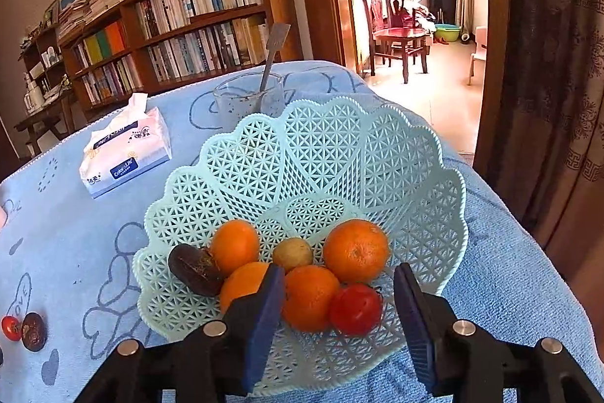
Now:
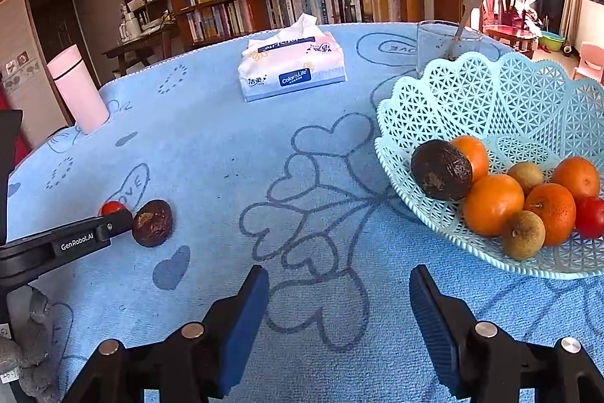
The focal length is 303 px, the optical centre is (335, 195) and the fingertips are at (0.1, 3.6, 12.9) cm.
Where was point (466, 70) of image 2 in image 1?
[248, 136]
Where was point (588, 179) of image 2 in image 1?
[360, 249]
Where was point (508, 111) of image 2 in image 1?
[300, 168]
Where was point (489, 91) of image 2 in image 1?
[277, 151]
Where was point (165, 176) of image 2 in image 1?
[39, 286]
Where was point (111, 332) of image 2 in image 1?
out of view
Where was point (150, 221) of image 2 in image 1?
[28, 333]
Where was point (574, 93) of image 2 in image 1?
[370, 128]
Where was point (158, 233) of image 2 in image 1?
[35, 342]
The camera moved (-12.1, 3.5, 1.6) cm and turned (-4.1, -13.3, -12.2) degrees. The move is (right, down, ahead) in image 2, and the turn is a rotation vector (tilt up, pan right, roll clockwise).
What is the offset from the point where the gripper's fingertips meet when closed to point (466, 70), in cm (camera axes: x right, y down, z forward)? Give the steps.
Match in image 1: (248, 136)
Lens distortion: too large to triangulate
Depth by eye ≈ 23.8 cm
Right of the camera ≈ 11.8 cm
Down from the camera ≈ -11.3 cm
From the fingertips = (right, down, depth) - fingertips = (11.8, -11.3, 23.8) - (0.1, 3.6, 12.9) = (11.7, -14.9, 10.9) cm
Between the fingers? no
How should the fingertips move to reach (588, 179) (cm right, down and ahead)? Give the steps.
Match in image 1: (360, 249)
Lens distortion: too large to triangulate
Depth by eye ≈ 14.7 cm
Right of the camera ≈ 16.6 cm
Down from the camera ≈ -1.1 cm
From the fingertips = (right, down, depth) - fingertips = (16.6, -1.1, 14.7) - (0.1, 3.6, 12.9) = (16.5, -4.7, 1.8) cm
Between the fingers? no
